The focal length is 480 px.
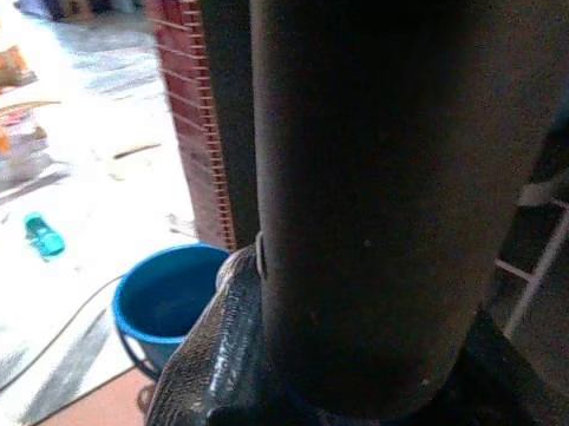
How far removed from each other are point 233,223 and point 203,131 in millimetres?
237

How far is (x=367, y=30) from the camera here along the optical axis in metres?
0.053

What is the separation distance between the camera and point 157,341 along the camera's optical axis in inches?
32.15

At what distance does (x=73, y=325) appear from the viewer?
118.4 cm

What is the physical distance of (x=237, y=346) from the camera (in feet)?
0.198

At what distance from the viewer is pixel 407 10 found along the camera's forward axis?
0.051 metres

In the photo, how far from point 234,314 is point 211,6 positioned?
87.7cm

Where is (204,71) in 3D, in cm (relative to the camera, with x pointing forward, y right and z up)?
(89.6, -14.7, 26.2)

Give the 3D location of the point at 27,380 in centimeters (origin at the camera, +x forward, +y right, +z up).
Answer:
(105.7, -57.5, -37.5)

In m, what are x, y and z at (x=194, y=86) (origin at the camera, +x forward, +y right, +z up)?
(0.930, -0.173, 0.243)

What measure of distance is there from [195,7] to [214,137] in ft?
0.801

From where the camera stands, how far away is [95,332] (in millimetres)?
1158

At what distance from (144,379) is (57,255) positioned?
1.857ft

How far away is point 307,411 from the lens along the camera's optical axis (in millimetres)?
63

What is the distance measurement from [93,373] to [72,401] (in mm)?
75

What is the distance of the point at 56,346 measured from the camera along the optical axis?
3.713 feet

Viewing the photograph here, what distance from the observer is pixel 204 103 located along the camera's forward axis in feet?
3.047
